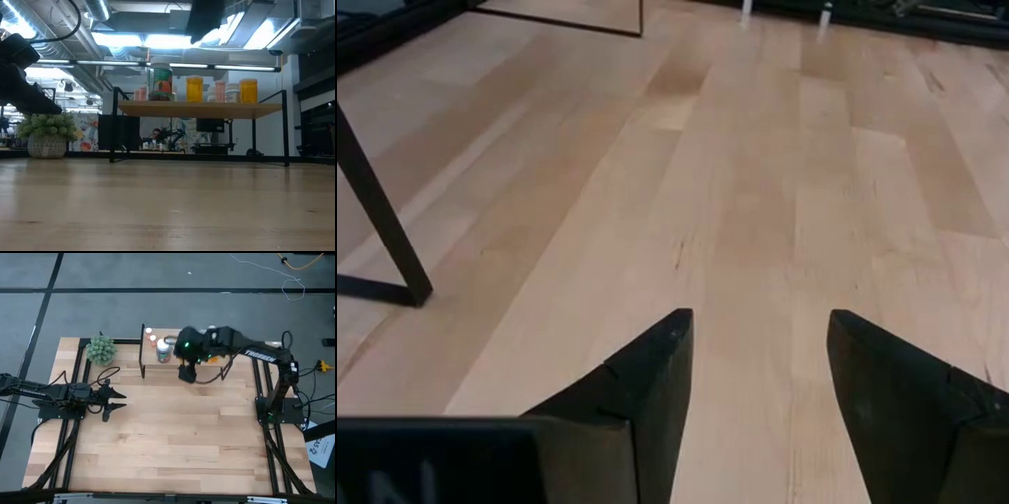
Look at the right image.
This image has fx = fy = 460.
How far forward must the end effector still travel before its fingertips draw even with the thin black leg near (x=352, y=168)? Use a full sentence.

In the gripper's forward direction, the gap from the tips to the thin black leg near (x=352, y=168) measures 2.7 inches.

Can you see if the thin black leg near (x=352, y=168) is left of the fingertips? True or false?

true

